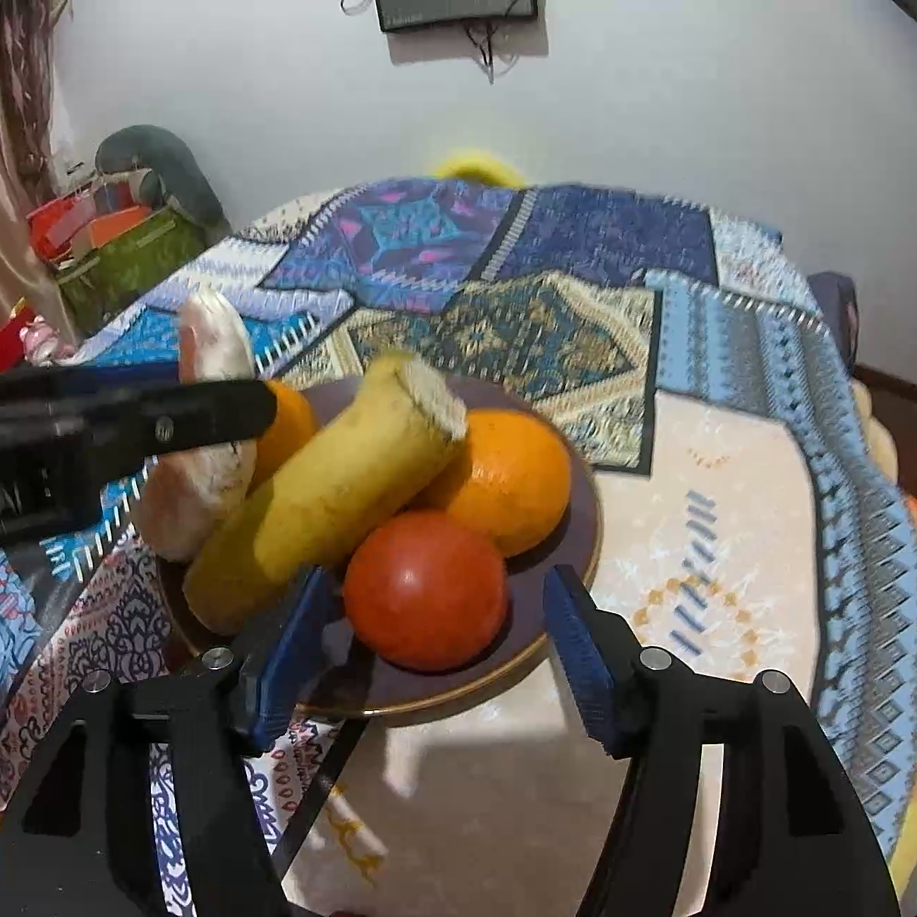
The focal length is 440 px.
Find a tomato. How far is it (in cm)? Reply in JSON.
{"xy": [425, 590], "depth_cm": 11.5}
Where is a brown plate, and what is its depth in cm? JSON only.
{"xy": [527, 621], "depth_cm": 13.7}
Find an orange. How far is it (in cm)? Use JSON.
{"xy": [503, 480], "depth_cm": 14.2}
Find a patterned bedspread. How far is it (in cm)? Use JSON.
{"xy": [729, 494], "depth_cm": 17.1}
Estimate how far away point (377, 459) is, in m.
0.120
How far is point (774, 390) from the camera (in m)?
0.226
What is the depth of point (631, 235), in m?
0.327
